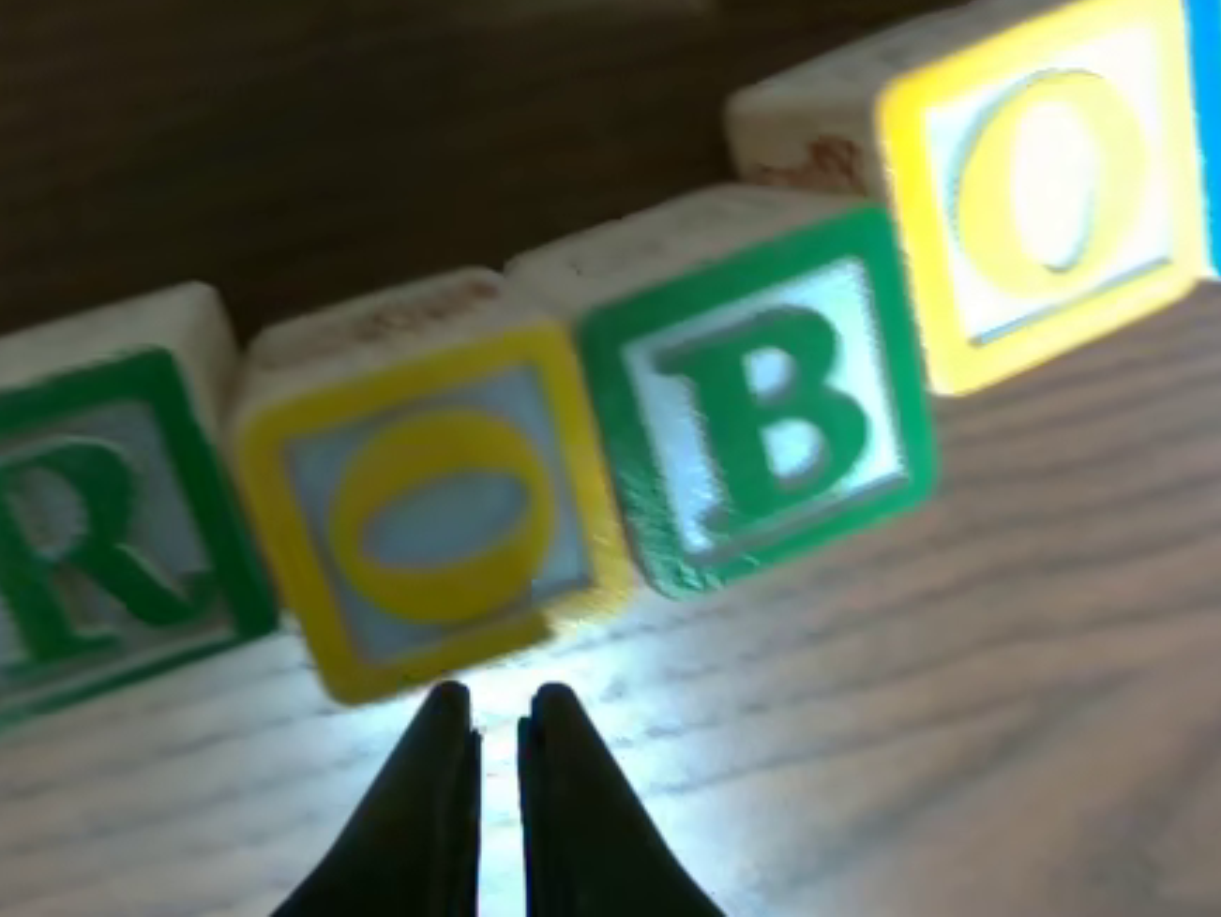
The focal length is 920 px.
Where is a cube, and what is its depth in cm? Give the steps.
Position in the image: (420, 468)
Edge pixels: (259, 534), (593, 423)
Size in the image = sqrt((593 - 259)**2 + (534 - 423)**2) = 352 px
Actual size ~ 2.9 cm
Distance = focal length * actual size / size in the image = 920 * 2.9 / 352 = 7.6 cm
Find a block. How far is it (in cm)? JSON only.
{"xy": [21, 493], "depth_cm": 7.1}
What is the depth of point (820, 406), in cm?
8.2
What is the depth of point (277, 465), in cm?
7.4
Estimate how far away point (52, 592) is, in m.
0.073
